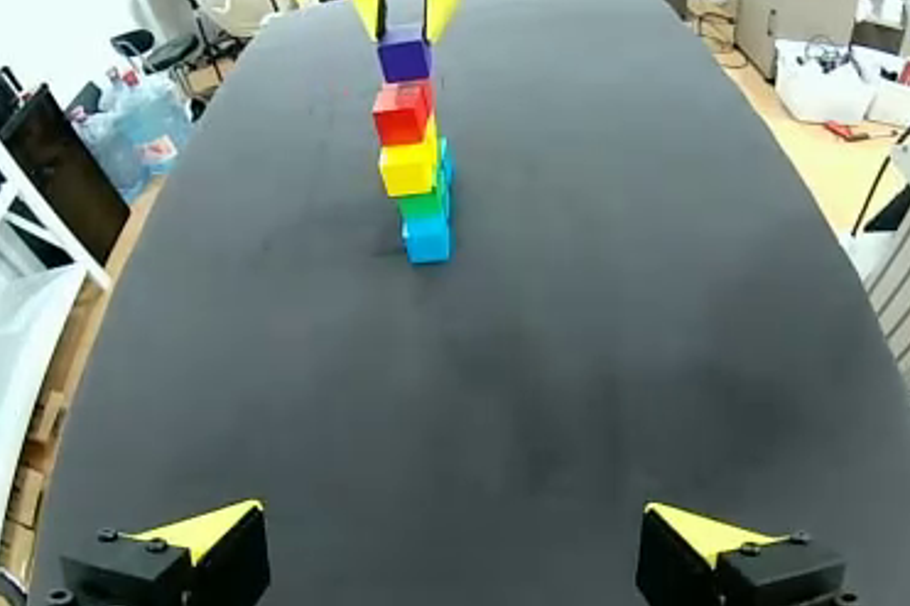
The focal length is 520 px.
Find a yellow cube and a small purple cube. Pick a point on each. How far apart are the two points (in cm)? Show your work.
Yellow cube: pixel (408, 165), depth ≈ 34.0 cm
Small purple cube: pixel (403, 47), depth ≈ 31.1 cm
Offset in the image plane ≈ 7.8 cm
Depth offset = 34.0 - 31.1 = 2.9 cm
Straight-line distance = √(offset in the image plane² + depth offset²) = √(7.8² + 2.9²) = 8.3 cm
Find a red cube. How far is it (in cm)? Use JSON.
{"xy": [403, 109], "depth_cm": 32.3}
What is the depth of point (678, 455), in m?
0.282
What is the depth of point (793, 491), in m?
0.251
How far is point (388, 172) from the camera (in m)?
0.343
